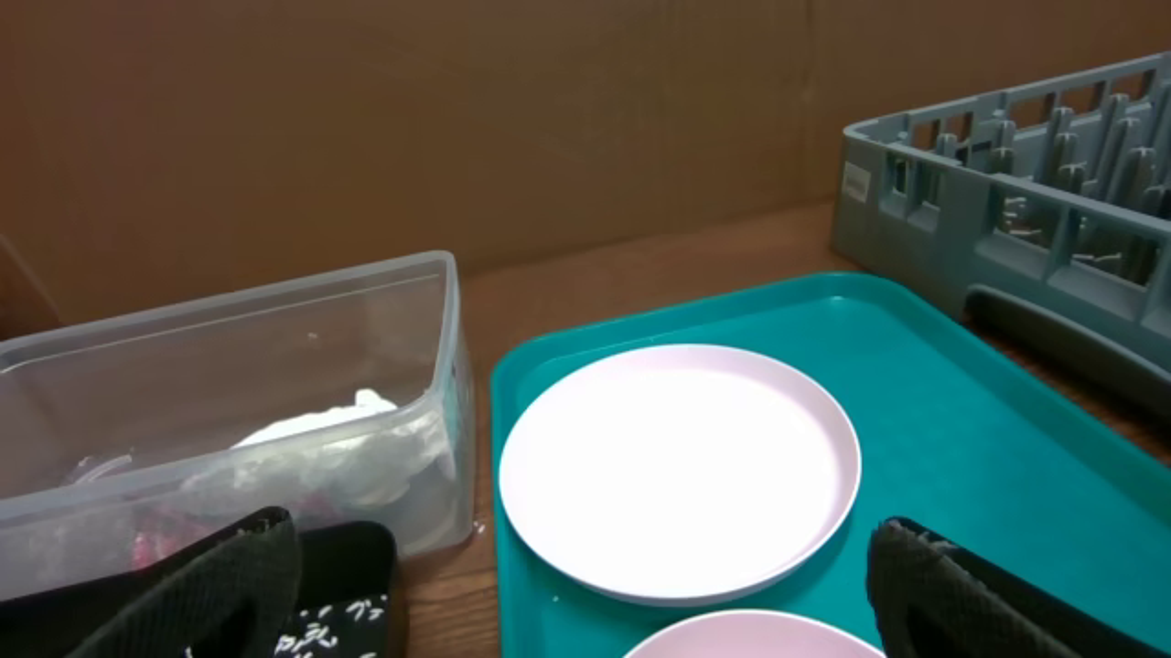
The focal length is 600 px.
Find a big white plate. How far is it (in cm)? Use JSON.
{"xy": [681, 459], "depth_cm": 33.1}
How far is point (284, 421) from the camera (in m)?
0.43
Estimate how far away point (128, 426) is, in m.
0.42
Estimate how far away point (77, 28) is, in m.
0.48
